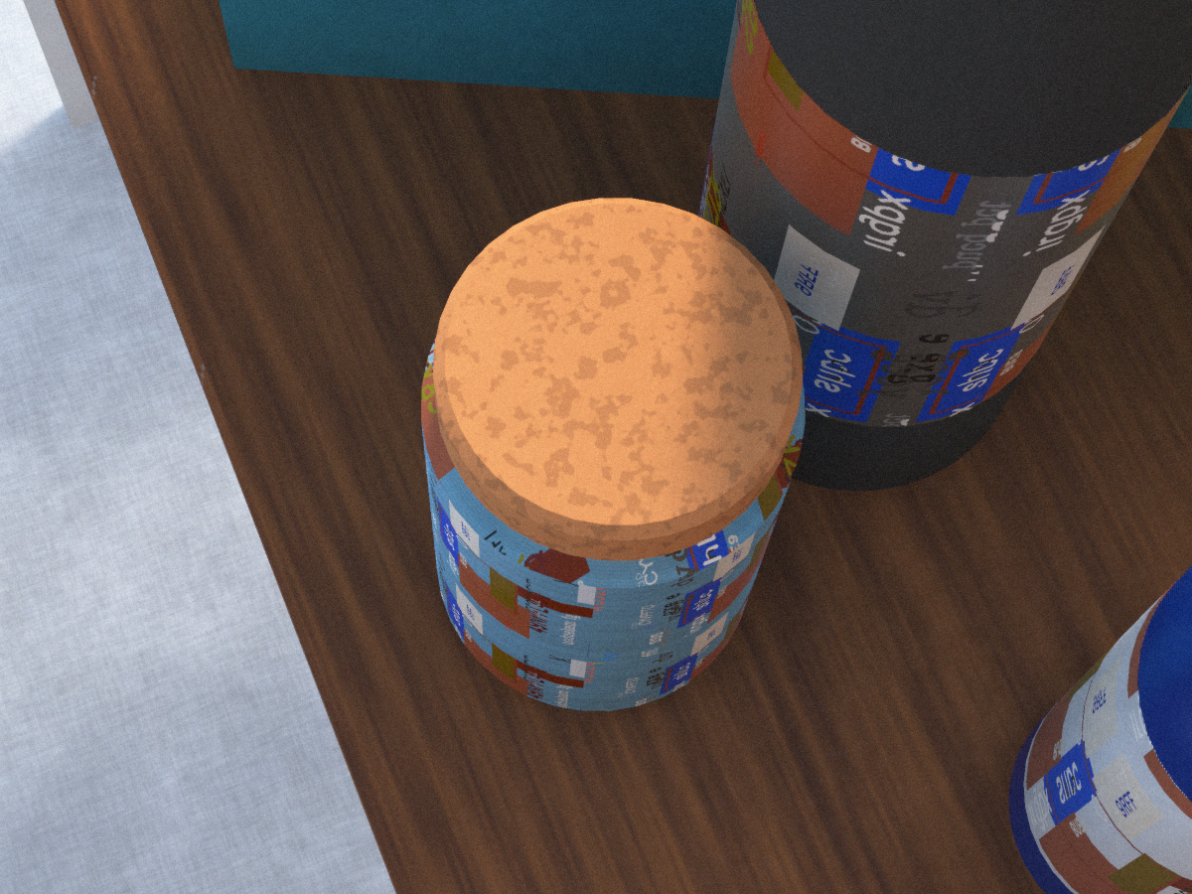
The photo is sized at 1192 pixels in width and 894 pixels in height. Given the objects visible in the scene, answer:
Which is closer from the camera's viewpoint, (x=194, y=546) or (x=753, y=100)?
(x=753, y=100)

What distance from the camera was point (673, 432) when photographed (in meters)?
0.365

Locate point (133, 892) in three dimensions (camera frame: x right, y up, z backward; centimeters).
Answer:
(-27.9, -26.9, -134.8)

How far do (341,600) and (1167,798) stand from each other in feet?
0.602

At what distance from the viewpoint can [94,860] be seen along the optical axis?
1353mm

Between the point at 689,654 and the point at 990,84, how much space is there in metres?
0.155

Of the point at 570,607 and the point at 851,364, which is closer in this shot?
the point at 570,607

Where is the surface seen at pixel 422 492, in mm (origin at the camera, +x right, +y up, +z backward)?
(-38, -10, -483)

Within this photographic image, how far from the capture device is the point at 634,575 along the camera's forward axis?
376 mm

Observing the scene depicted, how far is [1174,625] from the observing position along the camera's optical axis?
1.158 feet

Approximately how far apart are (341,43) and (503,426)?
0.169 metres

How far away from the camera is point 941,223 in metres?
0.362

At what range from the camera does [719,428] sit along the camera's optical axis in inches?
14.41

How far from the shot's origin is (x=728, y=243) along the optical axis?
37.8 centimetres

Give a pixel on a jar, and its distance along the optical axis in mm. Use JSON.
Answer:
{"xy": [608, 448], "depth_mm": 364}

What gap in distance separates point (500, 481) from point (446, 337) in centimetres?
2.7

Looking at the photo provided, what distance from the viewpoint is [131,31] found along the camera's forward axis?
0.519 meters

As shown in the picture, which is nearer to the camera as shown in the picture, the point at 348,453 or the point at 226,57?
the point at 348,453
